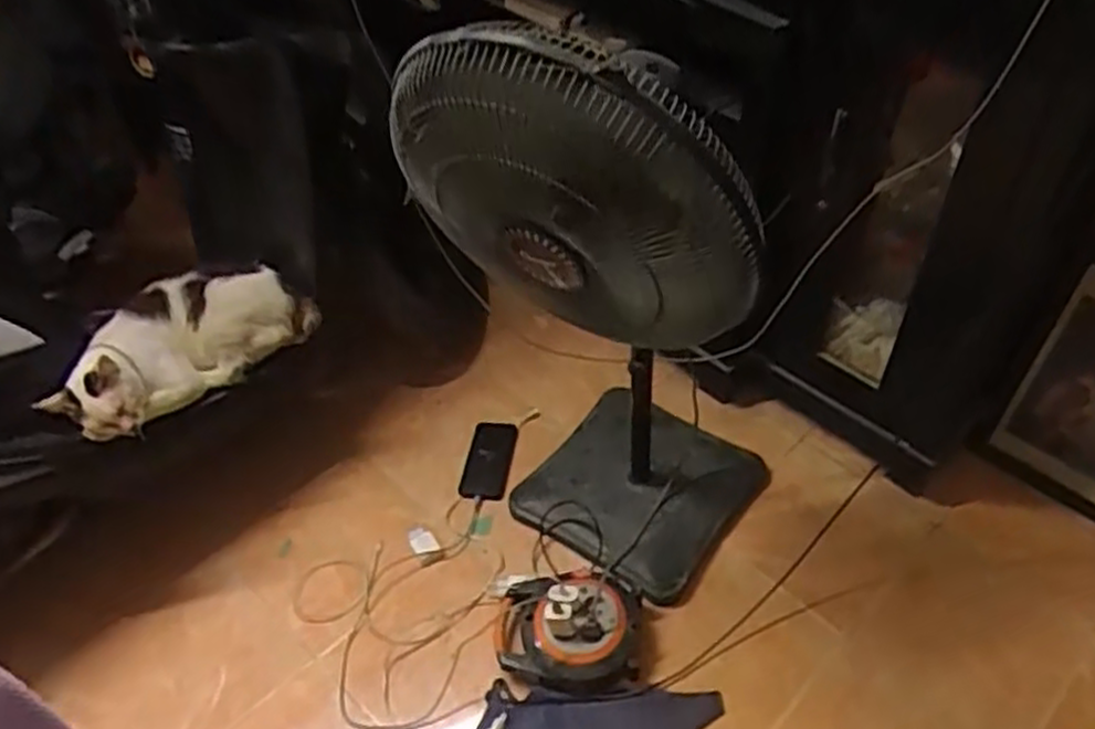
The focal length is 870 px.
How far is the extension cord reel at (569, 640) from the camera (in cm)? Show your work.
Endpoints: (498, 637), (640, 636)
True size ≈ 22.4 cm
Apparent size = √((640 - 498)² + (637 - 636)²) = 142 px
Depth = focal length · true size / apparent size = 870 · 22.4 / 142 = 137.2 cm
